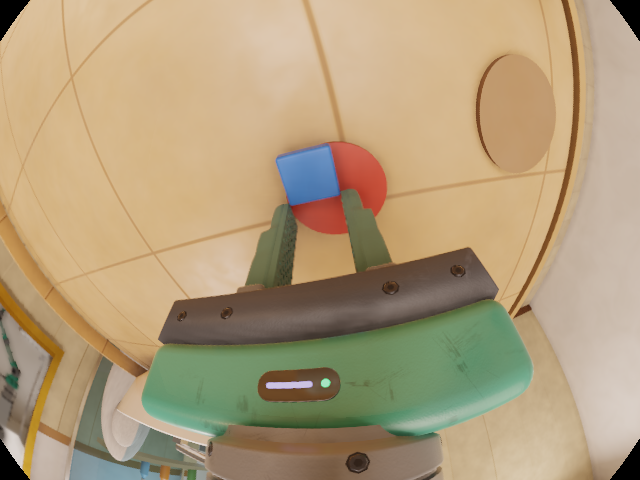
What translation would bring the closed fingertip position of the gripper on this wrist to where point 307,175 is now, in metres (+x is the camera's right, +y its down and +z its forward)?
(-0.006, -0.018, -0.018)

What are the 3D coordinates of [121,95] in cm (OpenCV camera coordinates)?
(-14.7, -10.7, 9.7)

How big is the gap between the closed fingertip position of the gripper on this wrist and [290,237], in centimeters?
3.2

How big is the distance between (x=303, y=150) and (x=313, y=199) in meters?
0.03

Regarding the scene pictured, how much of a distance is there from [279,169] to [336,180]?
35 mm

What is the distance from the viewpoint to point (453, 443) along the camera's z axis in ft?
3.85

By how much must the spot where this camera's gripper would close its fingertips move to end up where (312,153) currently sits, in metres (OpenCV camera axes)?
(-0.003, -0.030, -0.026)

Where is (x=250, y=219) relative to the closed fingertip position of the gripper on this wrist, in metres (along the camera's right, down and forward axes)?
(-0.052, 0.005, 0.016)

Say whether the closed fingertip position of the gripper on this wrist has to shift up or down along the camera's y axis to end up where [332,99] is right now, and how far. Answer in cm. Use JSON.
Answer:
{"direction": "up", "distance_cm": 6.3}

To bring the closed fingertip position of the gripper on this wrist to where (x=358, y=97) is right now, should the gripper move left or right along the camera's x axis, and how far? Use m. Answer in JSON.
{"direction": "right", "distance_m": 0.024}

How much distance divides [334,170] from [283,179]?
0.104 feet

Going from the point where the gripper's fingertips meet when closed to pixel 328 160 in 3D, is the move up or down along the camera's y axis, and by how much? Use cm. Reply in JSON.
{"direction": "up", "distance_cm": 2.6}

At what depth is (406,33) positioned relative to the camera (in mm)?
89

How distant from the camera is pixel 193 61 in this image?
0.311 ft

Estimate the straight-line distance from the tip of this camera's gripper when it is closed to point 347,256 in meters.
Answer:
0.06

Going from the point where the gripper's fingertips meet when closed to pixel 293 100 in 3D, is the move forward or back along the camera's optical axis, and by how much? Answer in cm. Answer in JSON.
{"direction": "back", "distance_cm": 3.4}

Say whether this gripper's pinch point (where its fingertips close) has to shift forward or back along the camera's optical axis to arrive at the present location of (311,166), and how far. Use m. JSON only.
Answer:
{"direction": "back", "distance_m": 0.021}

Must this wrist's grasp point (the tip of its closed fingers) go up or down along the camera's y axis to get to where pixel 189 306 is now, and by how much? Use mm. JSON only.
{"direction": "down", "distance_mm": 45}

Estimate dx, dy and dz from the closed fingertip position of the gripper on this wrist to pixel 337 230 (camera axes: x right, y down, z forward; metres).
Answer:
(0.014, 0.013, 0.019)

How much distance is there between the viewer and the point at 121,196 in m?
0.15
